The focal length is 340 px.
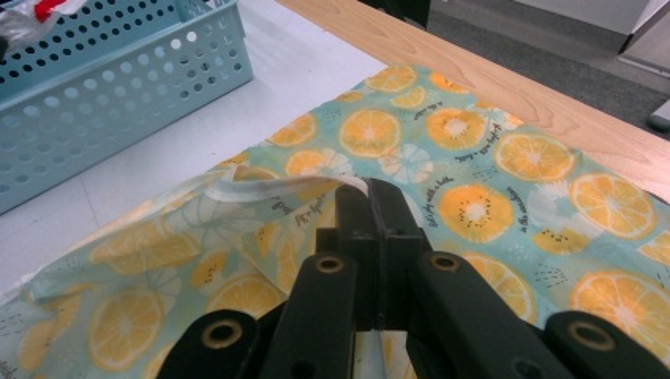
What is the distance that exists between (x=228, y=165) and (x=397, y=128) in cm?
14.5

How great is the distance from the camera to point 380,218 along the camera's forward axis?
8.9 cm

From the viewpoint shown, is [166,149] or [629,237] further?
[166,149]

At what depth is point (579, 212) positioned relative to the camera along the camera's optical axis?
0.719ft

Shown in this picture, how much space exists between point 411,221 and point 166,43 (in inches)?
11.11

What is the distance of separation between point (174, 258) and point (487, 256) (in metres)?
0.203

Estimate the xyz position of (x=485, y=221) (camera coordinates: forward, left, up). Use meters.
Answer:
(0.228, -0.101, -0.022)

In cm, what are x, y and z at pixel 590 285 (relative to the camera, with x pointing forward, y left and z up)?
(19.5, -14.6, -5.5)

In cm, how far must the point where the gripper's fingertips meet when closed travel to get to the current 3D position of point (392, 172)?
15.6

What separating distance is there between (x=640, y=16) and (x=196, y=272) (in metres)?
1.577

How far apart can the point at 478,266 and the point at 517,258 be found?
0.025 metres

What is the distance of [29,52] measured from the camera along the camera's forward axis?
0.387m

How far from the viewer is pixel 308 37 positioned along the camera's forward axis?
40.1 centimetres

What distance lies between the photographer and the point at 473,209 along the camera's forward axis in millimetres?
235

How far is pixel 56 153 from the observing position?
0.927ft

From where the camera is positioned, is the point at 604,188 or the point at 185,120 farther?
the point at 185,120

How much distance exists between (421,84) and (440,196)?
122 mm

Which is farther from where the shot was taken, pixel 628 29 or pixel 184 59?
pixel 628 29

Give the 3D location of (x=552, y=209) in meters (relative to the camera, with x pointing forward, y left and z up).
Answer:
(0.224, -0.143, -0.013)

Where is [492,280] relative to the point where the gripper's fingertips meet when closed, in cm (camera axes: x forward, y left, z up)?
(9.3, -8.6, -4.8)

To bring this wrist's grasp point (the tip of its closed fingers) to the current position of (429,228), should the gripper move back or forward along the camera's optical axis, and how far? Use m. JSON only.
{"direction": "forward", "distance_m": 0.118}

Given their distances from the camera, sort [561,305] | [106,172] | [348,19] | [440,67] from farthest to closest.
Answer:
[348,19]
[440,67]
[106,172]
[561,305]

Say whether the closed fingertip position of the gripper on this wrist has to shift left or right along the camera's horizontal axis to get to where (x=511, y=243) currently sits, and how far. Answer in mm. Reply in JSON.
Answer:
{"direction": "right", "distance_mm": 103}

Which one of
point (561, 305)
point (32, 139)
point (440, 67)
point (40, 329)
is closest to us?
point (561, 305)

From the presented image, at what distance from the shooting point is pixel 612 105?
110.9cm

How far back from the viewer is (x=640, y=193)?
0.221m

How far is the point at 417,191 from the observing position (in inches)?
9.84
